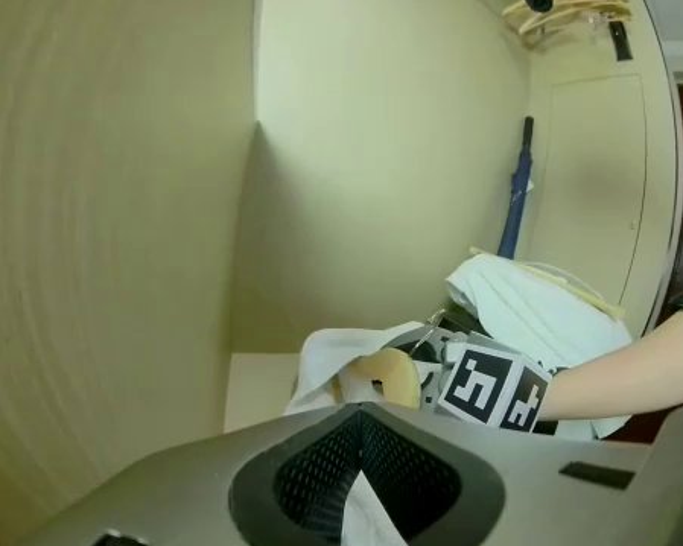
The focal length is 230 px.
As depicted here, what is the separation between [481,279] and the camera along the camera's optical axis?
49.7 cm

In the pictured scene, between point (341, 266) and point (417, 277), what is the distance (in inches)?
9.68

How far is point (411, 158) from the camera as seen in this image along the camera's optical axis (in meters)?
0.57

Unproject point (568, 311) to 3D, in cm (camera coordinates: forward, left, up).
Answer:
(34.6, -47.2, -7.3)

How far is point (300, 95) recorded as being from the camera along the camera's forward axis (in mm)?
458

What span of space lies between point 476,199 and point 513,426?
0.73 meters

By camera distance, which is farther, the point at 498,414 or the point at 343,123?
the point at 343,123

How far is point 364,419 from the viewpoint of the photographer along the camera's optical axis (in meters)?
0.09

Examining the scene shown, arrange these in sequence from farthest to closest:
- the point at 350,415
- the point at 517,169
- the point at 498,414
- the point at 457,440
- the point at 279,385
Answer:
the point at 517,169 → the point at 279,385 → the point at 498,414 → the point at 350,415 → the point at 457,440

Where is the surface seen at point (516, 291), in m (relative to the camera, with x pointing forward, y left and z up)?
(0.428, -0.389, -0.036)

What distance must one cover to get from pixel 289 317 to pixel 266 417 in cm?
24.6

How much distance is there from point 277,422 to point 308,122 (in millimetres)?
572

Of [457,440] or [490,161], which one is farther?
[490,161]

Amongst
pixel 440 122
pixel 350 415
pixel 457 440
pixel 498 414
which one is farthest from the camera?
pixel 440 122

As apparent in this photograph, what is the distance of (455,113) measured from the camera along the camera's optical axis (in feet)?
1.91

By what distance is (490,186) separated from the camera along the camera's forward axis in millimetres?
681

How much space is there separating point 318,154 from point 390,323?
504 millimetres

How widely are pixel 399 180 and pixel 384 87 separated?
0.25 metres

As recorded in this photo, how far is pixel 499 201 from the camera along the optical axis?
0.71 metres

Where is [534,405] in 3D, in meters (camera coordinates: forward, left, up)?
(0.140, -0.166, -0.113)

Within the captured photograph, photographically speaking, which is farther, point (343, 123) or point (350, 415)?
point (343, 123)

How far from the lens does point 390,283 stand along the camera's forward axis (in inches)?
25.31

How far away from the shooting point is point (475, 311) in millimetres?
514
